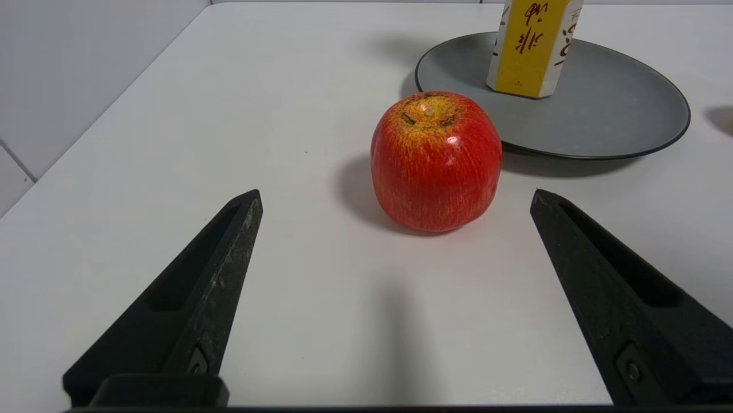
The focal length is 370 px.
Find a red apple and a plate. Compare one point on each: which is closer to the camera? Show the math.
Red apple: at (437, 162), depth ≈ 18.7 cm
Plate: at (607, 115), depth ≈ 31.1 cm
Comparison: 18.7 < 31.1
Closer: red apple
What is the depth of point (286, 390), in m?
0.167
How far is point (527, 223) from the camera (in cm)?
23.4
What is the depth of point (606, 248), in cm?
9.1
